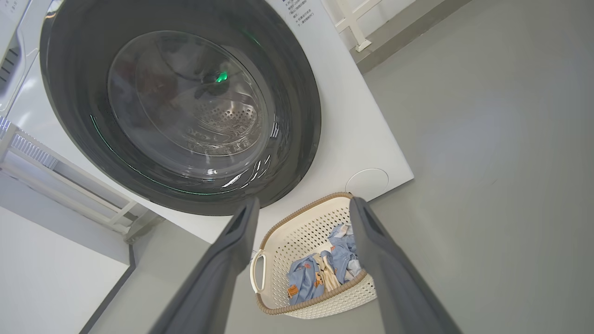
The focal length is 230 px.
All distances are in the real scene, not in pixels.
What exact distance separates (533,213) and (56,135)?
0.859 m

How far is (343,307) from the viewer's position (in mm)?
420

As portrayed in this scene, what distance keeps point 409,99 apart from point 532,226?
20.77 inches

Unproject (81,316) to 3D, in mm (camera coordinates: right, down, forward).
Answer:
(-1362, 953, 1385)

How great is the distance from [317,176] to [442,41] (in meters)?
0.804

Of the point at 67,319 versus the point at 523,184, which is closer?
the point at 523,184

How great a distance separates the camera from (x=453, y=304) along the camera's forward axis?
0.367m

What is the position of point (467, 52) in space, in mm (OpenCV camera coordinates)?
(570, -379, 738)

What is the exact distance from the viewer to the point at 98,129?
419 millimetres

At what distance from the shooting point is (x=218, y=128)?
0.493 m

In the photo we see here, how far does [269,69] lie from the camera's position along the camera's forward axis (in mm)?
351

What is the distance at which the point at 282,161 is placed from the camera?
1.482ft

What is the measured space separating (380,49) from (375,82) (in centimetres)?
18.0

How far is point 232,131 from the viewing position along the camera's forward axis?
1.622 feet

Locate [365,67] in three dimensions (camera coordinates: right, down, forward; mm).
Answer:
(333, -473, 1079)

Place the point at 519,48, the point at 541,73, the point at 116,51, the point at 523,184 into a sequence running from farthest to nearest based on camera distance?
the point at 519,48
the point at 541,73
the point at 523,184
the point at 116,51

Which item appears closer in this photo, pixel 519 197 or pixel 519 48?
pixel 519 197

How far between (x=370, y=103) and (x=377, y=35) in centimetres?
92.7

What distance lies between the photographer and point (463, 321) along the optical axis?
34.5cm

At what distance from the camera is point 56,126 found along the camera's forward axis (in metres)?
0.400

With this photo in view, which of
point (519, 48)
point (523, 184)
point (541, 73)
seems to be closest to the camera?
point (523, 184)

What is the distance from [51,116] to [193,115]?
23.8 centimetres

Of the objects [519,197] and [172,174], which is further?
[172,174]
